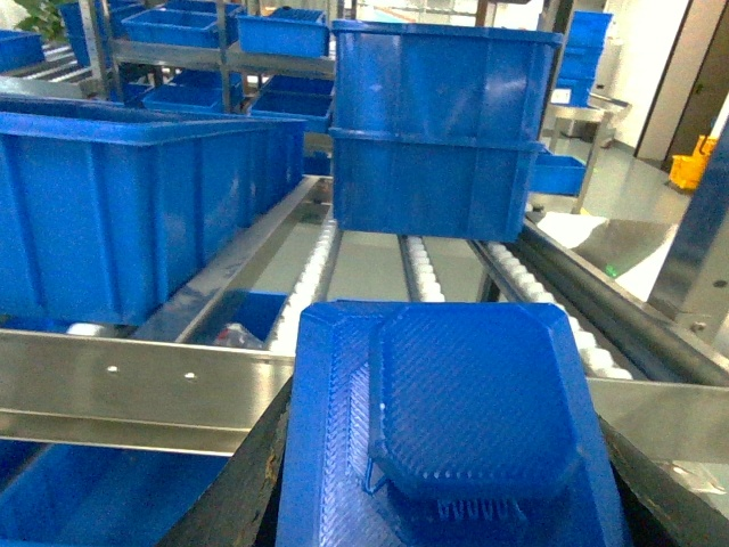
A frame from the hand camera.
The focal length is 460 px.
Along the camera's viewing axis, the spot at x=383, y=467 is 61 millimeters out.
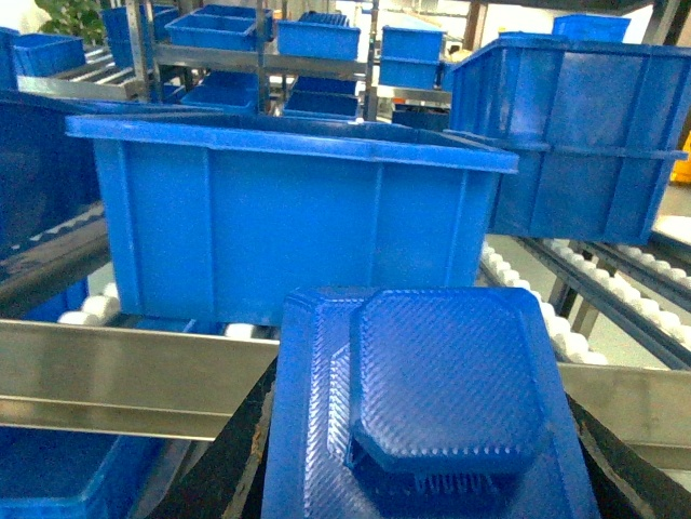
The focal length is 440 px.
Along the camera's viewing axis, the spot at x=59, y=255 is 471 millimeters out.
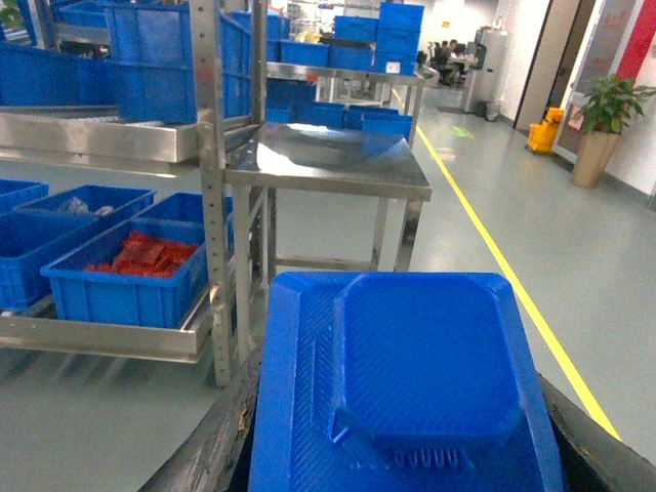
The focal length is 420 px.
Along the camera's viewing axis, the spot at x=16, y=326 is 1109 millimeters out.
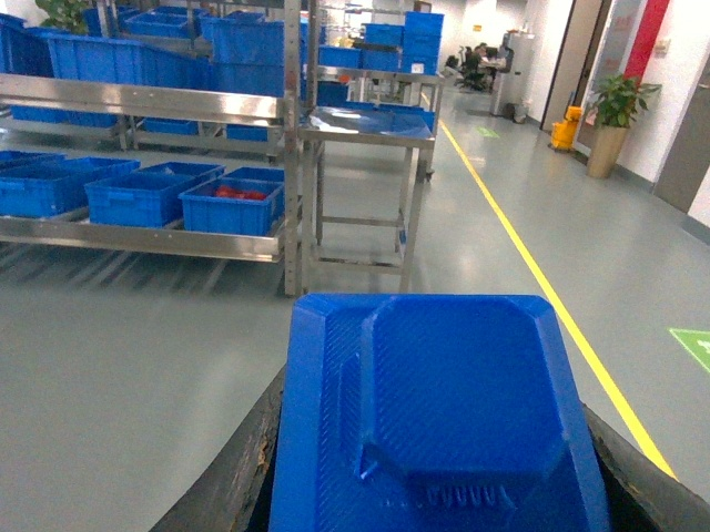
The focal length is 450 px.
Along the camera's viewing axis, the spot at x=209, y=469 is 67 millimeters out.
